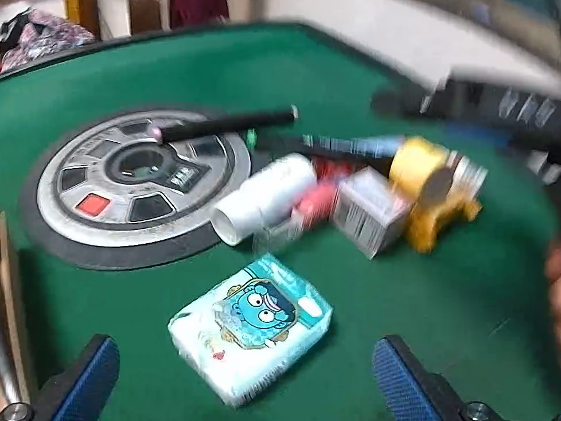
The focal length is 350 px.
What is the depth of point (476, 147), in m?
0.34
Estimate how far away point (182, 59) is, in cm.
46.3
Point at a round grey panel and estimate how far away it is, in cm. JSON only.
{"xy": [140, 182], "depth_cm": 26.7}
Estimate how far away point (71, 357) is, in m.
0.17
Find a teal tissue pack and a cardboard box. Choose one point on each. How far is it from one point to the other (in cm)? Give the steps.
Teal tissue pack: at (252, 336), depth ~ 16.5 cm
Cardboard box: at (5, 268), depth ~ 16.2 cm
Gap across the image ~ 14.0 cm
Depth gap = 16.5 - 16.2 = 0.3 cm
Straight-line distance = sqrt(gap across the image**2 + depth gap**2) = sqrt(14.0**2 + 0.3**2) = 14.0 cm
